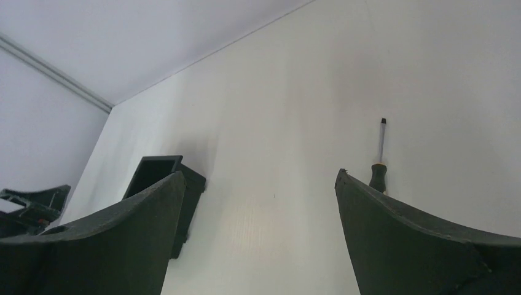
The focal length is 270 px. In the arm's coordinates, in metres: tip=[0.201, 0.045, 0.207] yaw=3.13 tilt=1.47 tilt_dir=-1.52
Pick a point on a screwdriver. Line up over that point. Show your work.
Screwdriver: at (380, 150)
Where the gripper would land: (356, 243)
Error right in the picture ≈ 0.049 m
Error up in the picture ≈ 0.104 m
Picture right, in the arm's axes = (cos(yaw), sin(yaw)) = (cos(3.13), sin(3.13)) = (-1.000, 0.012)
Picture up, in the arm's axes = (-sin(yaw), cos(yaw)) = (-0.012, -1.000)
Move = error right × picture right + error up × picture up = 0.049 × (-1.000, 0.012) + 0.104 × (-0.012, -1.000) = (-0.050, -0.103) m
Target = tip + move = (0.201, 0.045) + (-0.050, -0.103) = (0.151, -0.058) m
Distance to move = √((-0.050)² + (-0.103)²) = 0.114 m
Lined up already (within 0.02 m)? 0.114 ≥ 0.02, so no
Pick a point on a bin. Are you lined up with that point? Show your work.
Bin: at (191, 184)
Where the gripper would land: (356, 243)
Error right in the picture ≈ -0.248 m
Error up in the picture ≈ 0.121 m
Picture right, in the arm's axes = (cos(yaw), sin(yaw)) = (cos(3.13), sin(3.13)) = (-1.000, 0.012)
Picture up, in the arm's axes = (-sin(yaw), cos(yaw)) = (-0.012, -1.000)
Move = error right × picture right + error up × picture up = -0.248 × (-1.000, 0.012) + 0.121 × (-0.012, -1.000) = (0.247, -0.124) m
Target = tip + move = (0.201, 0.045) + (0.247, -0.124) = (0.448, -0.079) m
Distance to move = √(0.247² + (-0.124)²) = 0.276 m
Lined up (within 0.02 m)? 0.276 ≥ 0.02, so no
